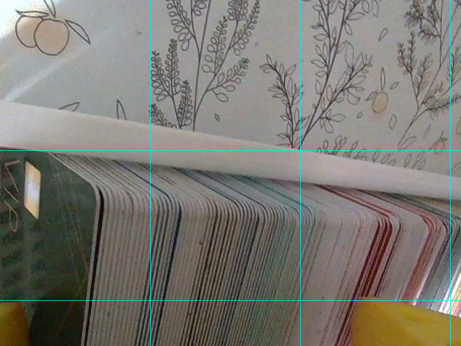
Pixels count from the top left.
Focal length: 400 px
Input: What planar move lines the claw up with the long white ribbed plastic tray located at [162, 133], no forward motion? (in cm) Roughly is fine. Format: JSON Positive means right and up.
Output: {"right_cm": -1, "up_cm": 4}
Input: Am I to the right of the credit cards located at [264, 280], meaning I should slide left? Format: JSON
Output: {"result": false}
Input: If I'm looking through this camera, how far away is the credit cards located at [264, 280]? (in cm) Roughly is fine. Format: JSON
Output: {"result_cm": 9}
